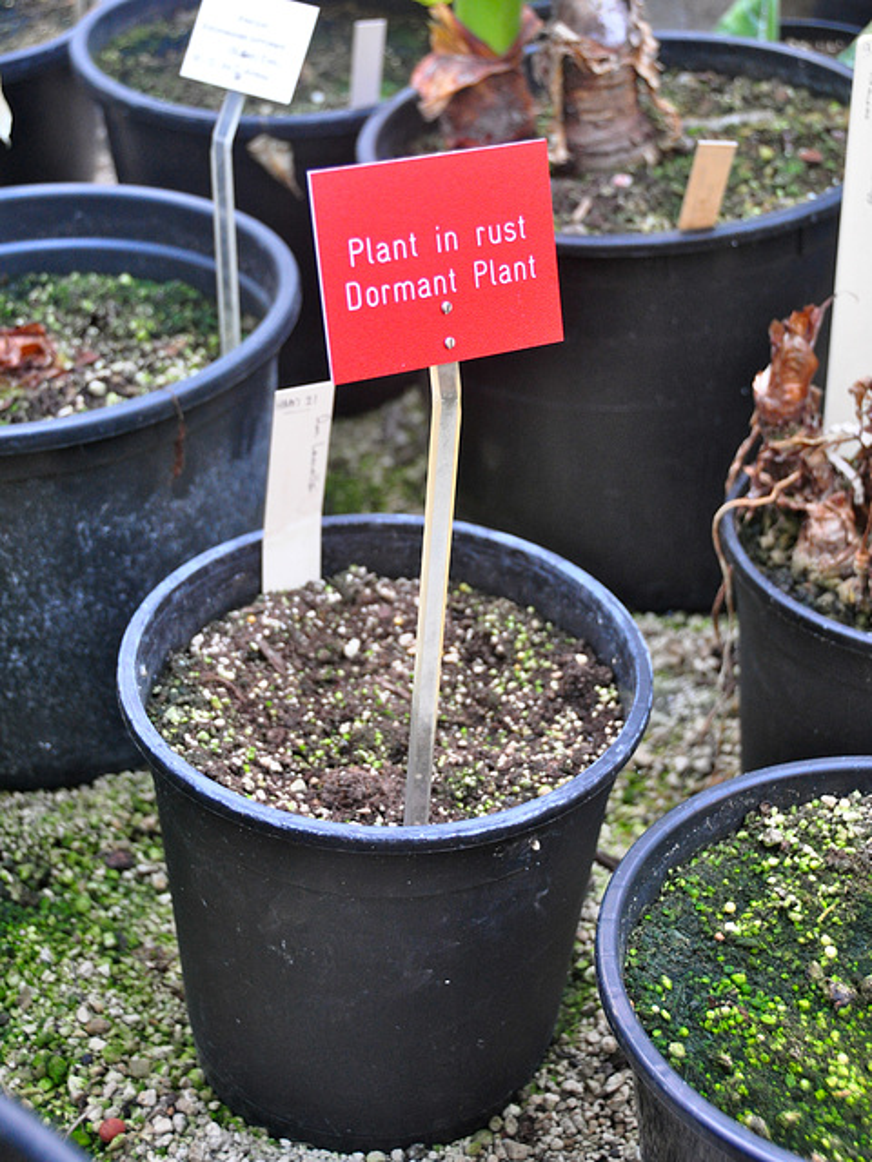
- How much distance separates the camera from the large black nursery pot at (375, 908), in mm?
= 831
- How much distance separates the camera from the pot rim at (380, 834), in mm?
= 805
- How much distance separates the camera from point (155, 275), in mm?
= 1227
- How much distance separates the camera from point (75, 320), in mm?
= 1191
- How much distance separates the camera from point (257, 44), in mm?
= 1005
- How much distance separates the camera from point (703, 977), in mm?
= 813
